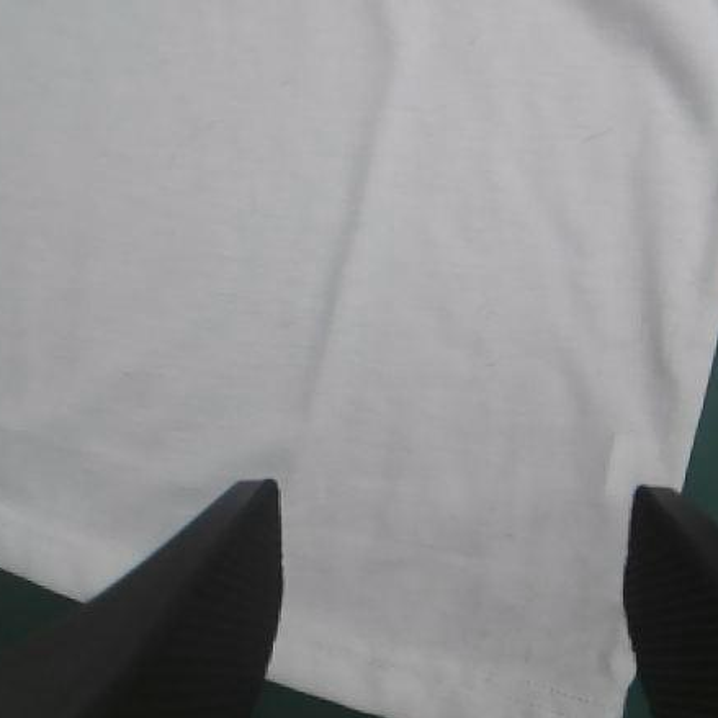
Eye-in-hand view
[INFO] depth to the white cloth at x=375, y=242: 283mm
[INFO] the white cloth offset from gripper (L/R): Left: 26mm
